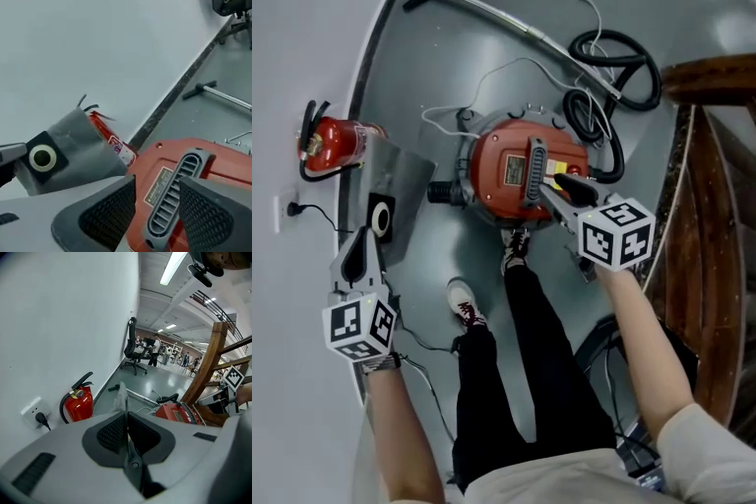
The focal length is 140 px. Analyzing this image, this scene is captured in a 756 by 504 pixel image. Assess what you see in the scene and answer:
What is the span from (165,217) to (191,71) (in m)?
1.079

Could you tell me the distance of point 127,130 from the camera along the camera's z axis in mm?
782

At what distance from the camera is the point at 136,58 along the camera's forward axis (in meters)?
0.690

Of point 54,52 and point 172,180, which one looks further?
point 54,52

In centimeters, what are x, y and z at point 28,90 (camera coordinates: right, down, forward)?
(-38.3, -12.4, 48.8)

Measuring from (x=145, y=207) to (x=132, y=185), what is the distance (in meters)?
0.106

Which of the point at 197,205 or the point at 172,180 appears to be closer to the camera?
the point at 197,205

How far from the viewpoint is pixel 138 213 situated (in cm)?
18.6

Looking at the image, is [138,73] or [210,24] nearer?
[138,73]

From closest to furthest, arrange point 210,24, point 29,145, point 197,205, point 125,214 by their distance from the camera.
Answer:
point 197,205
point 125,214
point 29,145
point 210,24

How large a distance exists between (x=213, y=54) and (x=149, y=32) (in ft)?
2.514

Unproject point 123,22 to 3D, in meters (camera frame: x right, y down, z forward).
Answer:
(-0.035, -0.513, 0.586)

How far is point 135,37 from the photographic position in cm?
64.3

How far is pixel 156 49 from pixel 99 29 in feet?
1.182

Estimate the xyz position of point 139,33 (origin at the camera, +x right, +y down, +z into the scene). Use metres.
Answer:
(0.057, -0.499, 0.649)

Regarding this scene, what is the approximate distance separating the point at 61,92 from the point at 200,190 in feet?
1.964

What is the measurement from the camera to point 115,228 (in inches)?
3.75

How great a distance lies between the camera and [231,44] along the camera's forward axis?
0.937 meters

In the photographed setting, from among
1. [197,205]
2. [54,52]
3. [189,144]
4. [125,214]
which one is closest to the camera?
[197,205]

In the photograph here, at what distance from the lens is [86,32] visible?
0.526 meters

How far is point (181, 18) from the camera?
0.764 metres

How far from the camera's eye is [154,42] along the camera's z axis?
712mm

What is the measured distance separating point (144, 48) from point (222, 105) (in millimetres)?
557
